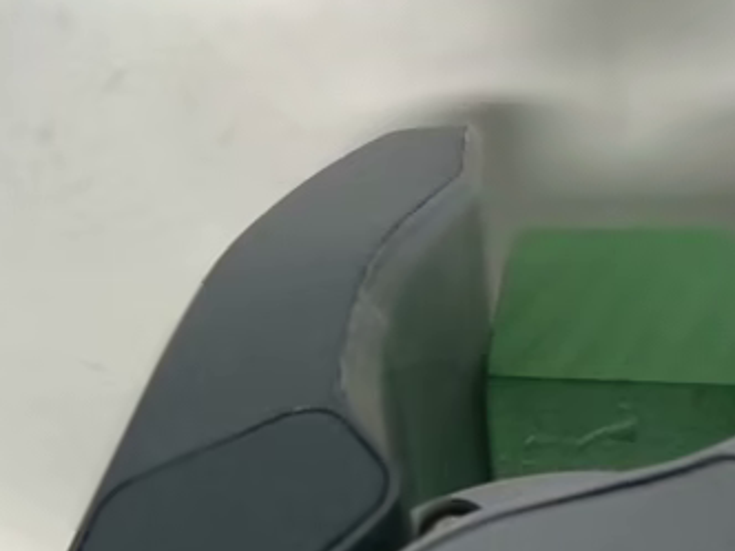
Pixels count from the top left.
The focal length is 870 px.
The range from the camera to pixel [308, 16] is 16.8 centimetres.
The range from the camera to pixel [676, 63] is 16.0 centimetres.
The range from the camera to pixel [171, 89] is 18.3 centimetres.
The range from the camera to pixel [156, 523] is 7.2 centimetres.
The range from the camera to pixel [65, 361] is 23.6 centimetres.
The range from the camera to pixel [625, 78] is 16.4 centimetres.
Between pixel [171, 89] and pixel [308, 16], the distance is 3.5 centimetres.
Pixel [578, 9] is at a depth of 15.8 centimetres.
